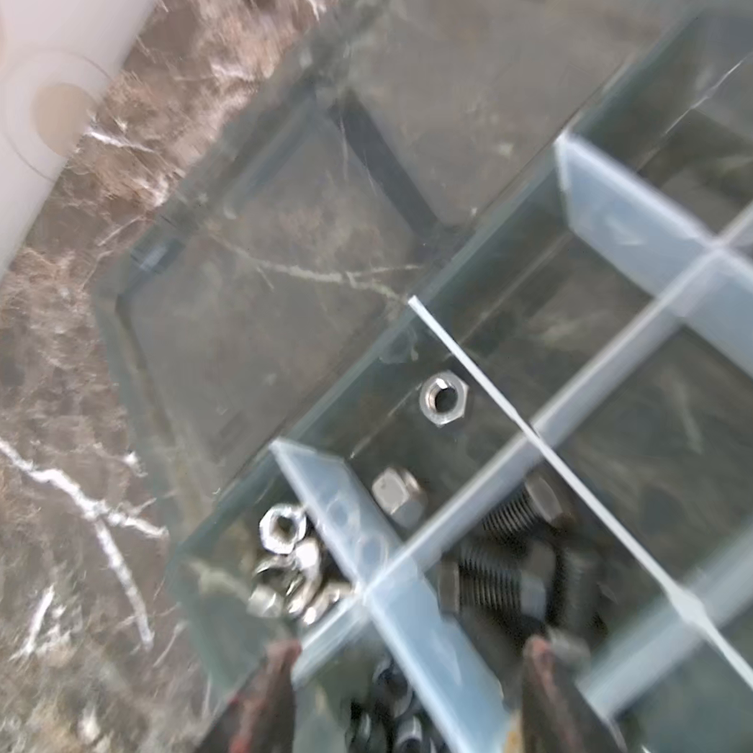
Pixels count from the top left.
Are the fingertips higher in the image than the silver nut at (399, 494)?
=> no
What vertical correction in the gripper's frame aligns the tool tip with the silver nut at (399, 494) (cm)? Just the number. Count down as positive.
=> 3.6
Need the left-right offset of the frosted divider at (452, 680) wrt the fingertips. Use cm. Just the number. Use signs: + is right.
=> 1.5
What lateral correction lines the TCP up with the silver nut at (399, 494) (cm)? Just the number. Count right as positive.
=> -0.3
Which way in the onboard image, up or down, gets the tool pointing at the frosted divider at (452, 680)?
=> down
